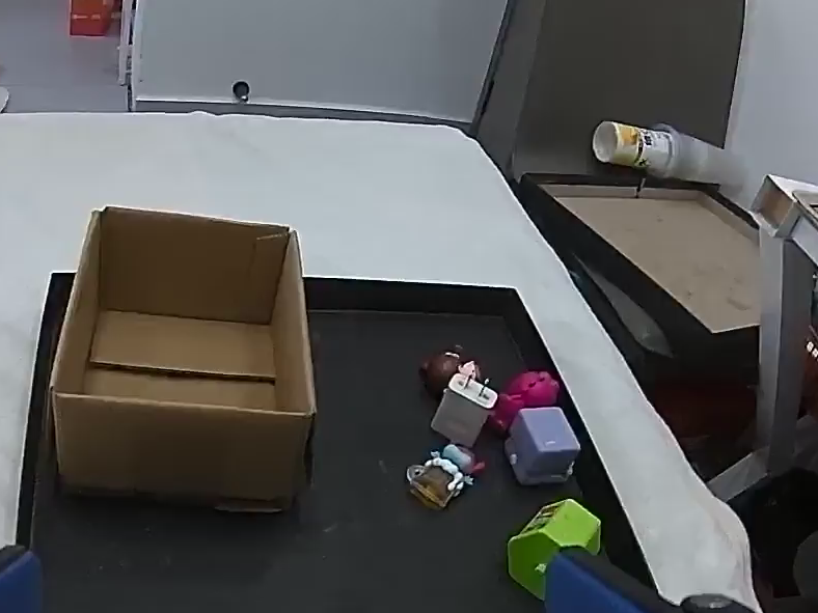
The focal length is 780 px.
[INFO] the green block depth estimate: 18.5 inches
[INFO] the black tray at x=360, y=586 to the lilac cube at x=540, y=446 straight line: 6.6 inches
[INFO] the cardboard box at x=182, y=366 vs the black tray at x=360, y=586 closest: the black tray
[INFO] true width of the lilac cube: 2.1 inches
[INFO] depth of the lilac cube: 20.9 inches
